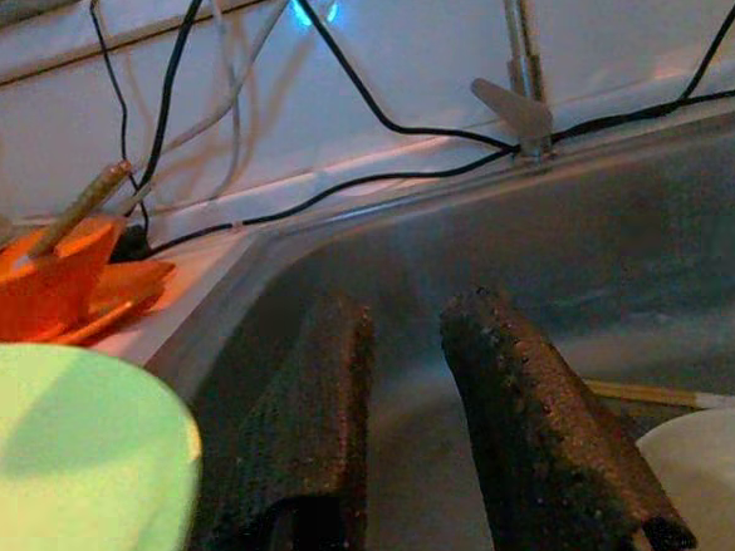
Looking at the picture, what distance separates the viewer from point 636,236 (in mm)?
412

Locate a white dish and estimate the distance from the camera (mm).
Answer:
[718,457], 292 mm

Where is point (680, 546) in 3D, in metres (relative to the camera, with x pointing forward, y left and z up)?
(0.055, -0.035, -0.031)

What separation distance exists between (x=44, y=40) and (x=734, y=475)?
0.64 m

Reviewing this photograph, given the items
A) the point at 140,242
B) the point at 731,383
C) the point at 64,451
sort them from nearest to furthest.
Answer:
the point at 64,451, the point at 731,383, the point at 140,242

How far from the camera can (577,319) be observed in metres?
0.44

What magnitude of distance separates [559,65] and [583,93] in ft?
0.12

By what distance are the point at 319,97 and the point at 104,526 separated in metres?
0.42

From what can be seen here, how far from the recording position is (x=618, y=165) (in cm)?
40.0

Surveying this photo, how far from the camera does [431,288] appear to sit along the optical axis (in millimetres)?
434

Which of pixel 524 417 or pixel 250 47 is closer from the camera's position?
pixel 524 417

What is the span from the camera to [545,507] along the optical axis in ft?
0.20

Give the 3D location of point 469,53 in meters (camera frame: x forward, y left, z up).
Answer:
(0.462, -0.095, 0.208)

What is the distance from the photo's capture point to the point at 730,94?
450 mm

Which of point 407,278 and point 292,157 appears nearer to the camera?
point 407,278

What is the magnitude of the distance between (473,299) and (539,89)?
0.39m

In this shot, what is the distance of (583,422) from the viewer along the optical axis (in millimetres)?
63

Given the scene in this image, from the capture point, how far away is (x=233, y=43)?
462 millimetres
